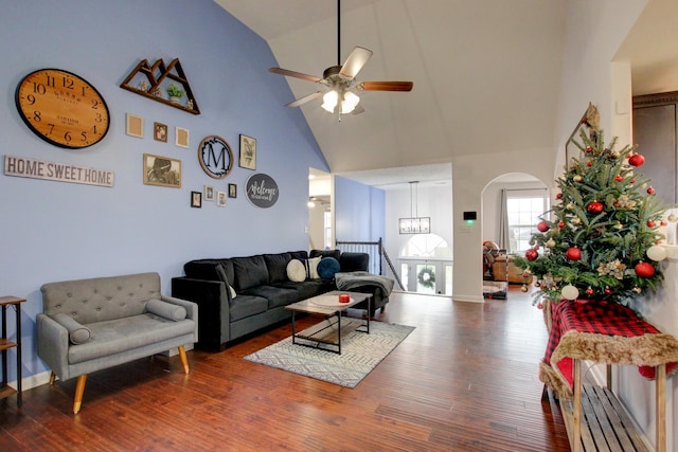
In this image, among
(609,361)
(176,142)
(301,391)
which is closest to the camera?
(609,361)

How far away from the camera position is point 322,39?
4.75 m

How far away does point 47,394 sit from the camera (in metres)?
2.56

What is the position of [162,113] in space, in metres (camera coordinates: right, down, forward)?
(-1.99, -1.26, 3.65)

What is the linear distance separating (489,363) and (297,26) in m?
4.98

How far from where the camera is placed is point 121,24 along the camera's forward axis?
3242 millimetres

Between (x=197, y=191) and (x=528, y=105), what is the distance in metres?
4.88

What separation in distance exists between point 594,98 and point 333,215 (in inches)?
209

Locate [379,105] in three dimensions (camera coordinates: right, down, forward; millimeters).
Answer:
(687, -2034, 5465)

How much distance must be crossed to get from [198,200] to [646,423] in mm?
4417

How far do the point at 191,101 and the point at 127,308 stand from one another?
2.49 meters

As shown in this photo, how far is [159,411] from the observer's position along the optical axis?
2.32m

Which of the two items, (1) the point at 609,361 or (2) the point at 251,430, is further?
(2) the point at 251,430

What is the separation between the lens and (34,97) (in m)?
2.66

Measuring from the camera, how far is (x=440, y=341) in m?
3.75

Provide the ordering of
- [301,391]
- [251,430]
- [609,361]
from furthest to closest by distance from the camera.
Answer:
1. [301,391]
2. [251,430]
3. [609,361]

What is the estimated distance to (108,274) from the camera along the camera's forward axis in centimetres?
315

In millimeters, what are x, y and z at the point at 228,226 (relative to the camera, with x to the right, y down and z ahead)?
(-1556, 0, 4559)

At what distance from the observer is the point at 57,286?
271 cm

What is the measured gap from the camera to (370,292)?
15.2 feet

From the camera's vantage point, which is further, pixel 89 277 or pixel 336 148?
pixel 336 148

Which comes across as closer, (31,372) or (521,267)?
(521,267)

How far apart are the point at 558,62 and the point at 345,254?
13.5ft
